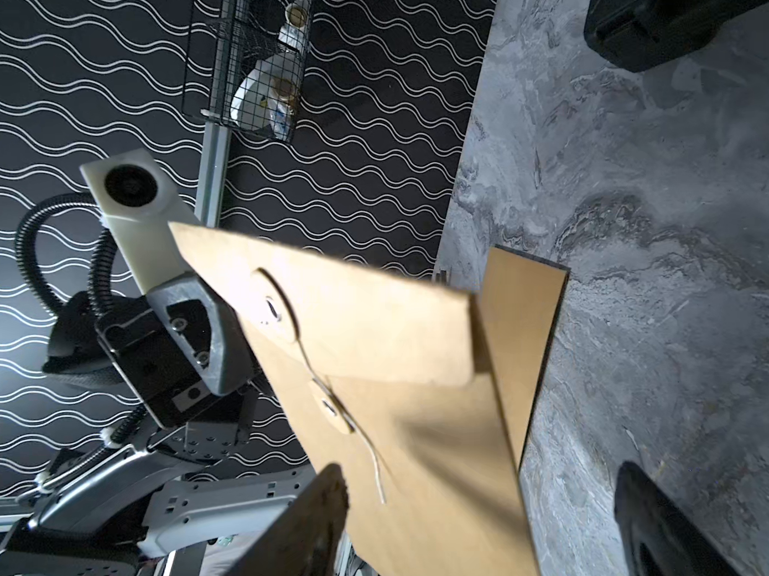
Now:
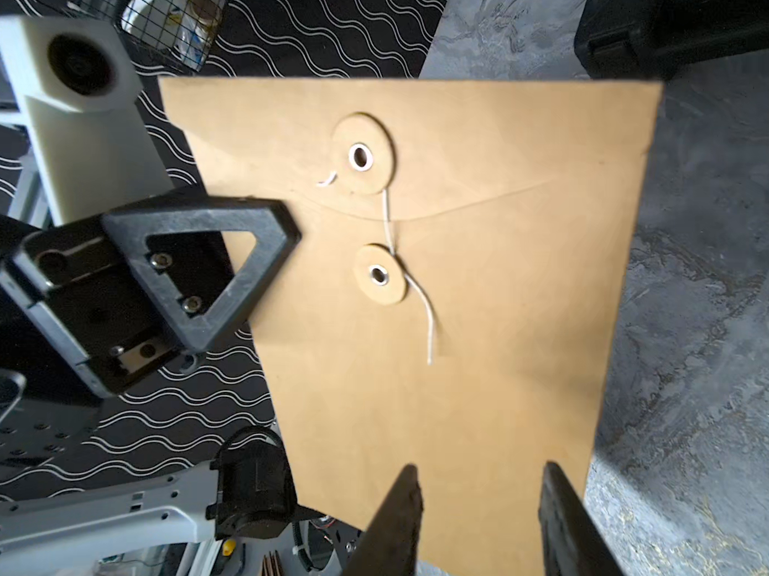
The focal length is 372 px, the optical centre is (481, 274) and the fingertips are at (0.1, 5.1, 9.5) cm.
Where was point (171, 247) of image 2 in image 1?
[184, 313]
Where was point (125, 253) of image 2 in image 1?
[161, 320]
